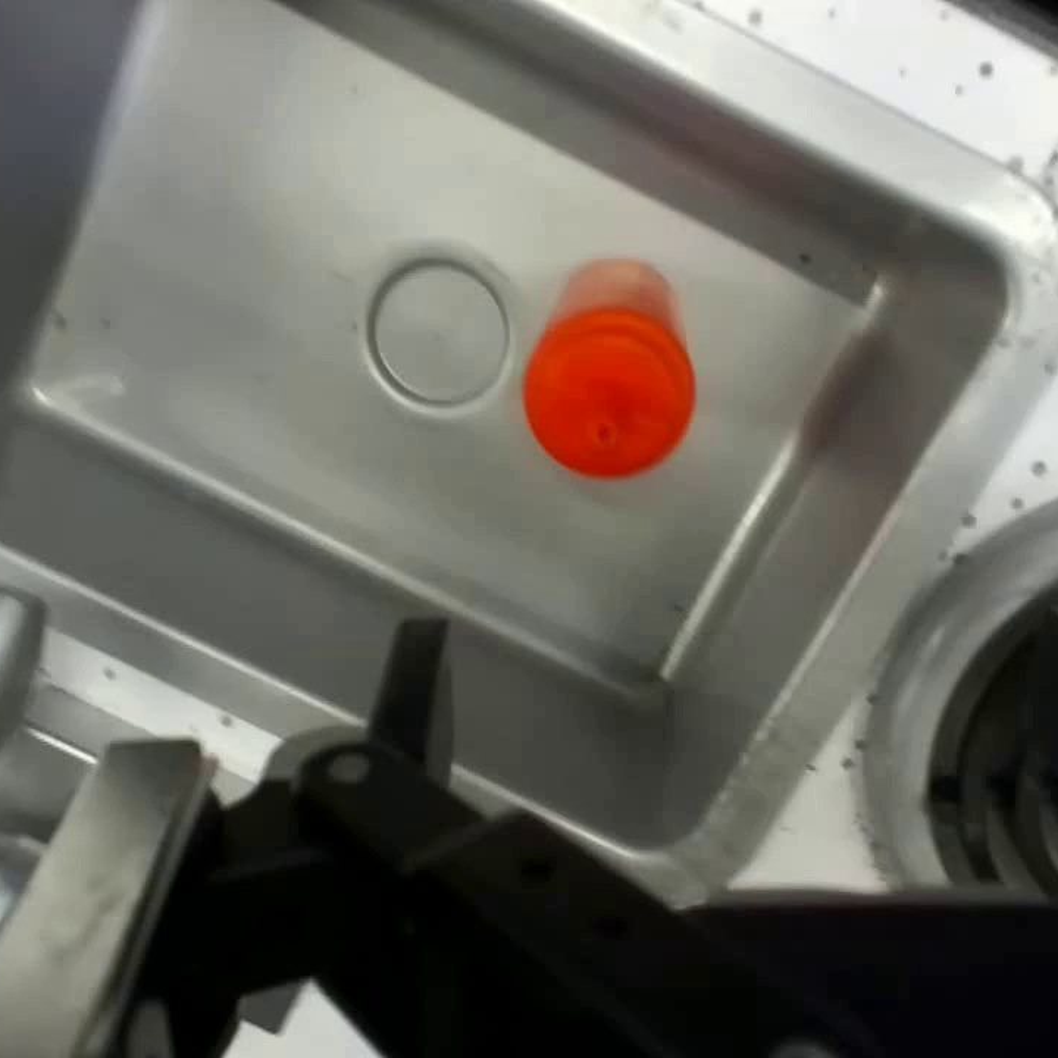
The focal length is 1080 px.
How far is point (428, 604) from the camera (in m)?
0.302
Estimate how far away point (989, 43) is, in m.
0.206
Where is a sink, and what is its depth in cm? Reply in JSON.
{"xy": [260, 366], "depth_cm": 29.9}
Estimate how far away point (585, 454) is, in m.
0.215
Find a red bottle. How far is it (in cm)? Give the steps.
Position in the image: (609, 390)
Endpoints: (528, 368), (691, 368)
Apparent size = 691 - 528 = 163 px
Real size: about 3.1 cm
Depth = focal length * real size / apparent size = 1080 * 3.1 / 163 = 20.5 cm
